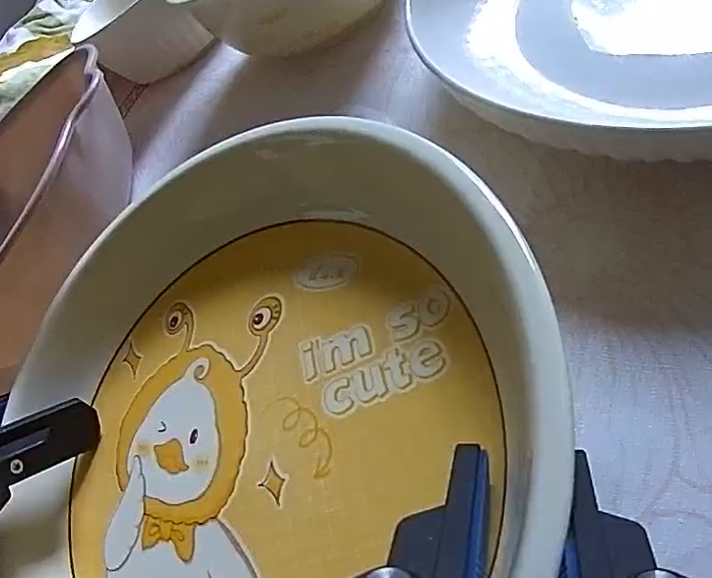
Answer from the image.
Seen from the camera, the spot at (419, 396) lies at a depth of 14.4 cm.
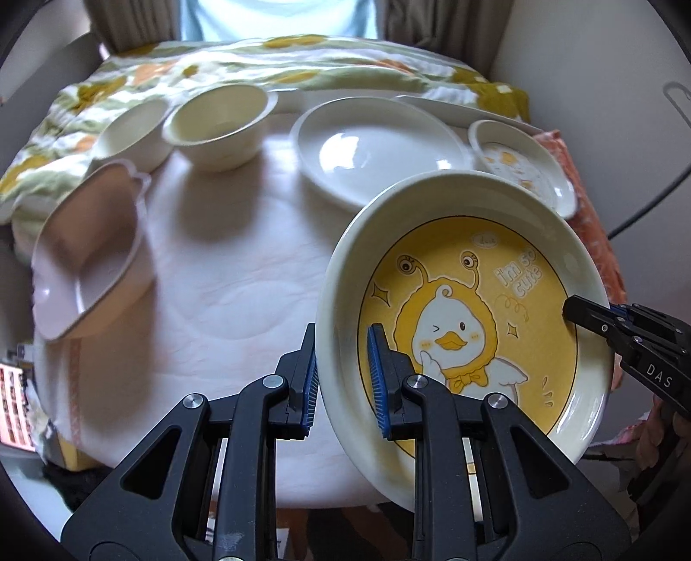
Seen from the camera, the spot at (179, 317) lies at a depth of 17.1 cm.
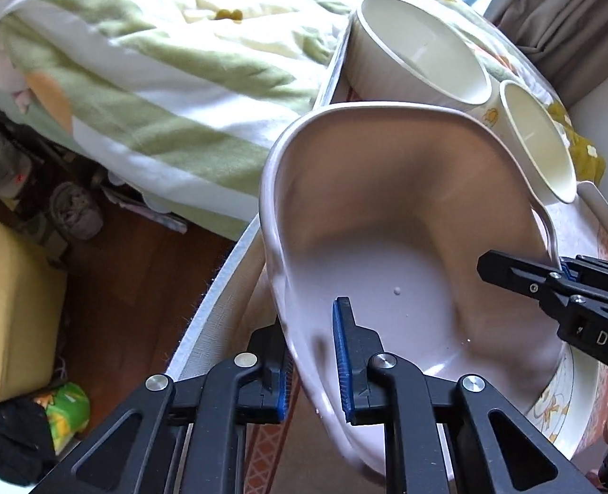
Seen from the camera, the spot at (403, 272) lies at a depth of 15.4 cm.
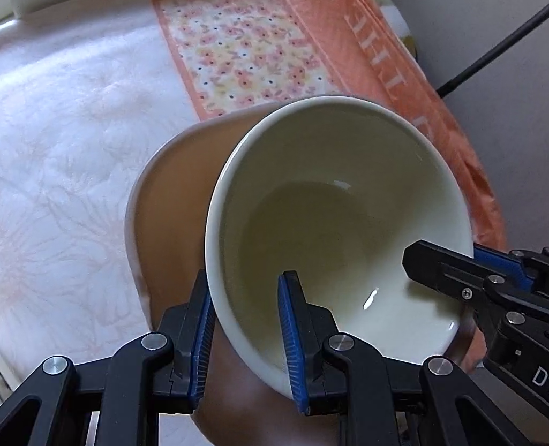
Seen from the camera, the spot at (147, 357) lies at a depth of 7.0 cm.
